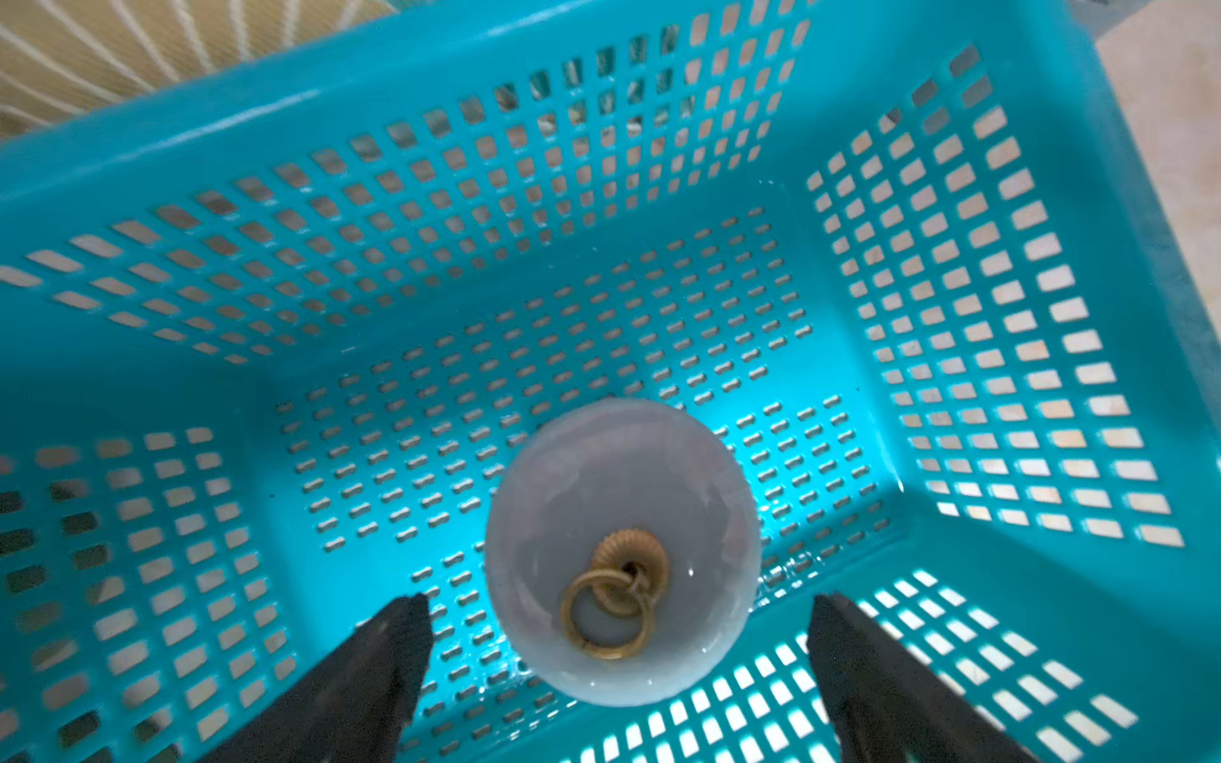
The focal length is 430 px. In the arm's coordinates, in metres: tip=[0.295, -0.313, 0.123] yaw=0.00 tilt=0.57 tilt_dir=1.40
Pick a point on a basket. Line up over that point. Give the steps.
Basket: at (816, 224)
Spot straight below the gripper: (610, 592)
Offset right in the image ≈ 0.111 m
Offset up in the image ≈ 0.132 m
Image right, in the arm's axes = (cos(yaw), sin(yaw)) = (cos(0.00), sin(0.00)) = (1.000, 0.000)
Image up, in the arm's axes = (-sin(yaw), cos(yaw)) = (0.000, 1.000)
Move = offset right × image right + offset up × image up = 0.111 × (1.000, 0.000) + 0.132 × (0.000, 1.000) = (0.111, 0.132) m
Goal = tip + move = (0.295, -0.313) + (0.111, 0.132) = (0.406, -0.181) m
Distance to move = √(0.111² + 0.132²) = 0.172 m
Lined up already (within 0.02 m)? 0.172 ≥ 0.02, so no
